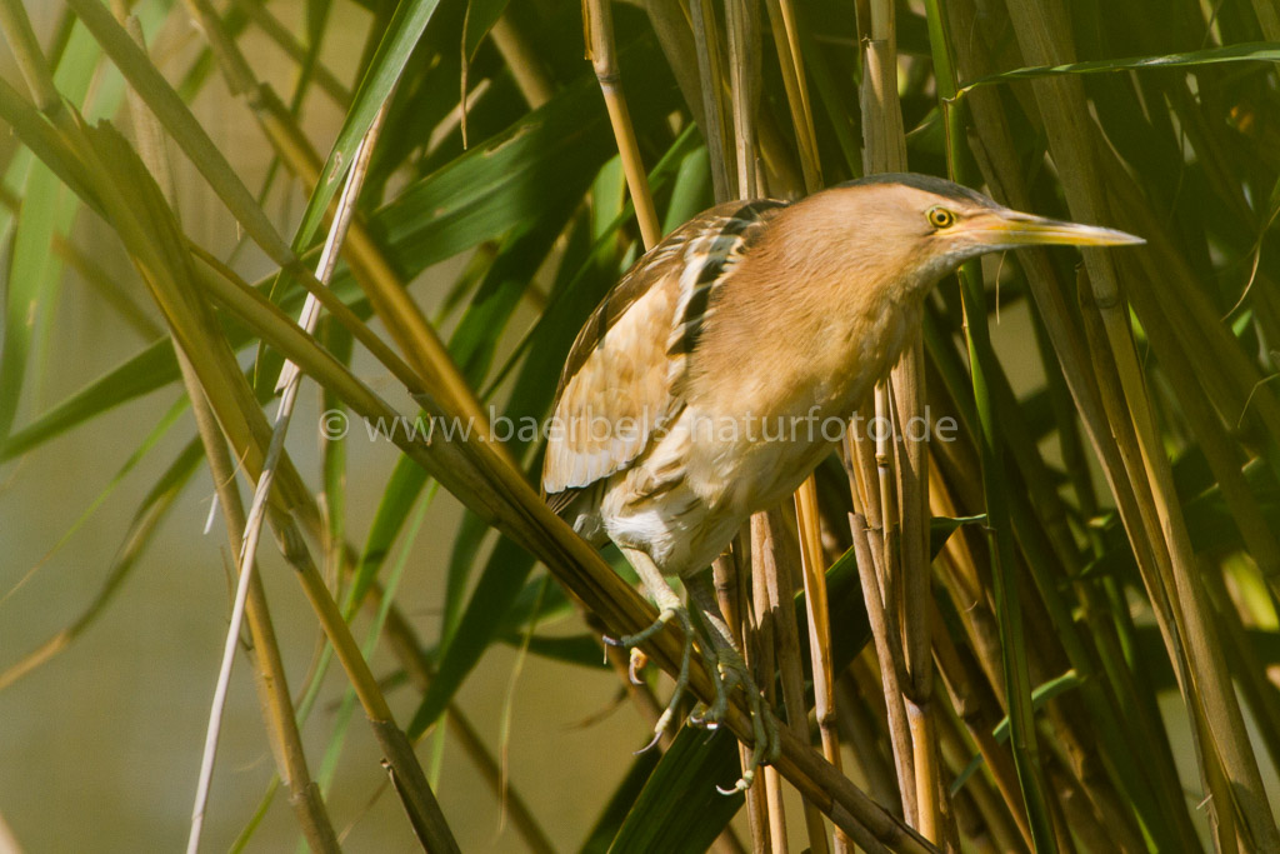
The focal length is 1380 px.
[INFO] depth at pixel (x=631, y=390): 46 cm
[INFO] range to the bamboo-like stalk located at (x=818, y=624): 42 cm
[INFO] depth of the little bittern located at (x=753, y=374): 43 cm
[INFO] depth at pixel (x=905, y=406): 42 cm
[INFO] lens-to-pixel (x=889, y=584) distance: 42 cm
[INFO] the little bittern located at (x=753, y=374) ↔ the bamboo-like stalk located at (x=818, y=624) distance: 8 cm
